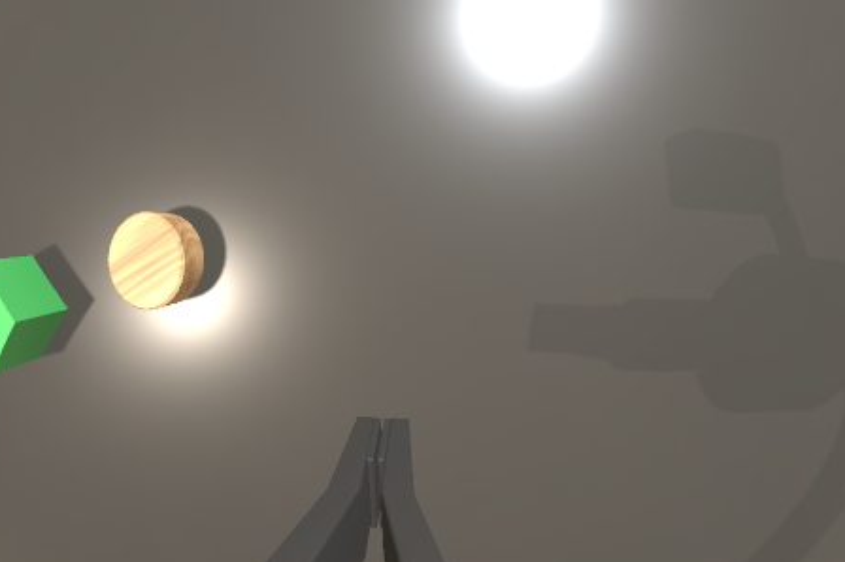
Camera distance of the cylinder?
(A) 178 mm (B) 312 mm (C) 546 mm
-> A
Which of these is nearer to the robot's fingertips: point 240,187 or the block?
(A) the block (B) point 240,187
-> B
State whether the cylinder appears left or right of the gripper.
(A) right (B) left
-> B
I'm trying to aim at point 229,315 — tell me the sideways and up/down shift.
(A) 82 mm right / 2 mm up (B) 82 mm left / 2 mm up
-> B
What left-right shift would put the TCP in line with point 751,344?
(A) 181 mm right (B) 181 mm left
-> A
